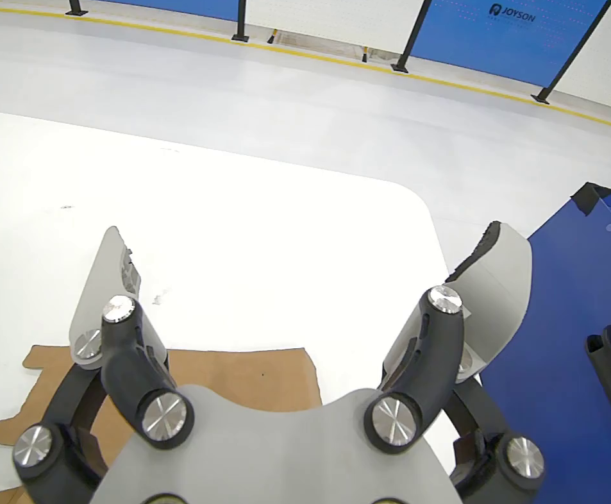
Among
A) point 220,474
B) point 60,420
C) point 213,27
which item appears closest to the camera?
point 220,474

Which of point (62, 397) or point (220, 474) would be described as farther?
point (62, 397)

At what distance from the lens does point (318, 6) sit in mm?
2243

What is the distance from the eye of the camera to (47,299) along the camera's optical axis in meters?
0.259

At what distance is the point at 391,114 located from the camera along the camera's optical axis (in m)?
2.026

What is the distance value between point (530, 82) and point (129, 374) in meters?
3.855

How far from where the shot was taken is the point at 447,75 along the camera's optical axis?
2.724 meters

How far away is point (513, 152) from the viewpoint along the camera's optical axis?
79.31 inches

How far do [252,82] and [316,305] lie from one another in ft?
6.815

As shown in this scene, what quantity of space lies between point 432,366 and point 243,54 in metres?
2.689

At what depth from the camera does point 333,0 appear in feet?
7.233

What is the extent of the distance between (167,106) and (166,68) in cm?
48.8

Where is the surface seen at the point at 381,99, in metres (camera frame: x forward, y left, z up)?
(2.149, -0.548, 1.118)

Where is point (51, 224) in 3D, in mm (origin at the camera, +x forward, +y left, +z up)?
(301, 264, 27)

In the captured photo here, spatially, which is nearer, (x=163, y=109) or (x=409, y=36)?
(x=163, y=109)

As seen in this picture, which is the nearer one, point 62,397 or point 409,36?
point 62,397

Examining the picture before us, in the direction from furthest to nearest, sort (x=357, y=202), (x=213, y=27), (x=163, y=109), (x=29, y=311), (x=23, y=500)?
(x=213, y=27)
(x=163, y=109)
(x=357, y=202)
(x=29, y=311)
(x=23, y=500)

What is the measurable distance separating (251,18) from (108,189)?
2.719 m

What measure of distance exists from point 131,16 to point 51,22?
23.63 inches

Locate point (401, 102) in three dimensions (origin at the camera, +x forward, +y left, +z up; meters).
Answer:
(2.178, -0.700, 1.107)

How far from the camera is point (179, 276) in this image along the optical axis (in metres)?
0.296

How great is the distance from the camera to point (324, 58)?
2454 mm

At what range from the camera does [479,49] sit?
8.310 ft
